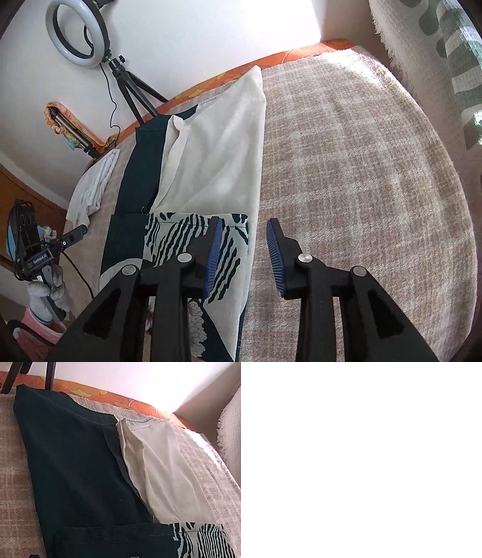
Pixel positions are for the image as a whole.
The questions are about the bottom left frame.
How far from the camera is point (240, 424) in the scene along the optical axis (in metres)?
0.588

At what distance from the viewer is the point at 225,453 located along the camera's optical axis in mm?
611

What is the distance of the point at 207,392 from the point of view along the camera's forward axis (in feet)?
2.132

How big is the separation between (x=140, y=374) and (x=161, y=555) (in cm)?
43.1

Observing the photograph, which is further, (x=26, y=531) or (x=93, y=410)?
(x=93, y=410)

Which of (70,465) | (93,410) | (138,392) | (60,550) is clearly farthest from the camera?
(138,392)

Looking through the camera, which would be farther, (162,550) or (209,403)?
(209,403)

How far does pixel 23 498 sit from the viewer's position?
19.8 centimetres

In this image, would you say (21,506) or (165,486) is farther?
(165,486)

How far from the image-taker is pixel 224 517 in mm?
386

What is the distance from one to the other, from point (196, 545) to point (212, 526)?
62 millimetres

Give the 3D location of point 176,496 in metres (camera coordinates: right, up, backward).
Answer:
(0.086, -0.053, -0.330)

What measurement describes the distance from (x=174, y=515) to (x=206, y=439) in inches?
16.05

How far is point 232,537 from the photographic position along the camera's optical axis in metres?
0.356

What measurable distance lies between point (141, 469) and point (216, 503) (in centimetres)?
19.2

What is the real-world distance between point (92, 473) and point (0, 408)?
0.529ft

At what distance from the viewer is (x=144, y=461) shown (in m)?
0.348

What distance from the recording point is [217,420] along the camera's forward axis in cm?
77.5

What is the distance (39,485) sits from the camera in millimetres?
211

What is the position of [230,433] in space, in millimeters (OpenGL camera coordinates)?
(330, 90, -606)

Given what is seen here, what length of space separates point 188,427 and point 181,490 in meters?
0.362

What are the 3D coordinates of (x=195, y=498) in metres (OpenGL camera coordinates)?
(0.129, -0.060, -0.361)

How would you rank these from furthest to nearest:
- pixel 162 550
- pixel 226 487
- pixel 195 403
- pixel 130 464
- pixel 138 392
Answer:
pixel 195 403 → pixel 138 392 → pixel 226 487 → pixel 130 464 → pixel 162 550
